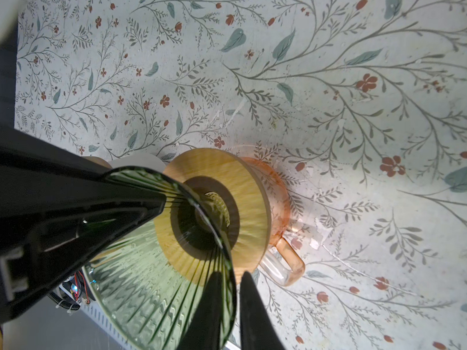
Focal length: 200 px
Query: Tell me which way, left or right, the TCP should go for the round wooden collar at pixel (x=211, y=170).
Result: Easy: left.
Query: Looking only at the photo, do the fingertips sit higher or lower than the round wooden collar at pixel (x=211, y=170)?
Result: In the photo, the fingertips appear lower than the round wooden collar at pixel (x=211, y=170).
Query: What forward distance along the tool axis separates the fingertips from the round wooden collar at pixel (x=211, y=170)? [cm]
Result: I'd say 6.1 centimeters.
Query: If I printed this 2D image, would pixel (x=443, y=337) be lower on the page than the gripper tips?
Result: Yes.
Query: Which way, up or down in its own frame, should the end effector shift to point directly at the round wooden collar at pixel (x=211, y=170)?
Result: Move the gripper up.
